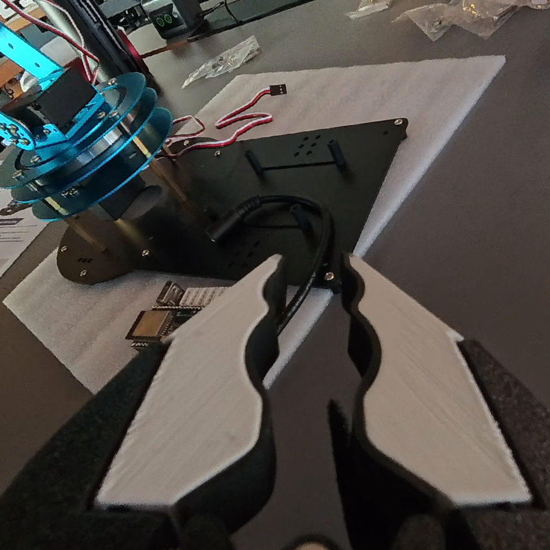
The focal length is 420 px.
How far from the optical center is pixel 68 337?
28.9 cm

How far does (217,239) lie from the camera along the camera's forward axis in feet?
0.842

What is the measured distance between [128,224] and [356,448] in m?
0.299

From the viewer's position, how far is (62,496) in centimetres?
6.5

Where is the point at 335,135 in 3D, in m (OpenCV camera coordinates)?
(0.042, -0.091, 0.282)

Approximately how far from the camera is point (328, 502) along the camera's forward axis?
0.481 ft

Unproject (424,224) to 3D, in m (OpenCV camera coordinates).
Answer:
(0.078, -0.026, 0.211)

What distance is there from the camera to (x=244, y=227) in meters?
0.262

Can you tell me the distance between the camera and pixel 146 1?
0.701m

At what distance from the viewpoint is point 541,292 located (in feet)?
0.518

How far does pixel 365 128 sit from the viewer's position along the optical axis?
27.0cm

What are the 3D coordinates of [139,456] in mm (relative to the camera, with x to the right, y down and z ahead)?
(-22, 30, 70)

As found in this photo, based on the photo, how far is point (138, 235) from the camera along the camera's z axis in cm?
31.5
